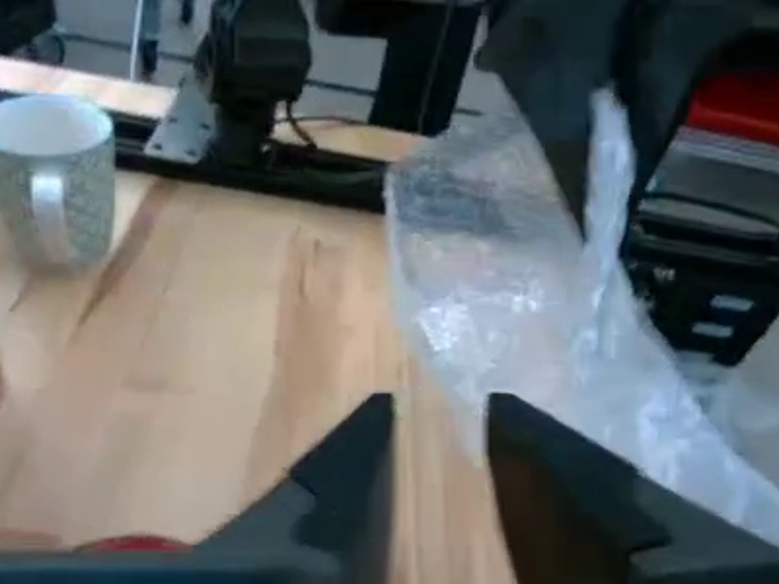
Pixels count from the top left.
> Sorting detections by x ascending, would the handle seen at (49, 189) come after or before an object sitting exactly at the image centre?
before
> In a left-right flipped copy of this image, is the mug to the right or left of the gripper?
right
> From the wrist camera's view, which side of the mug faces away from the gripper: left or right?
left
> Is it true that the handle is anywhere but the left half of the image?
no
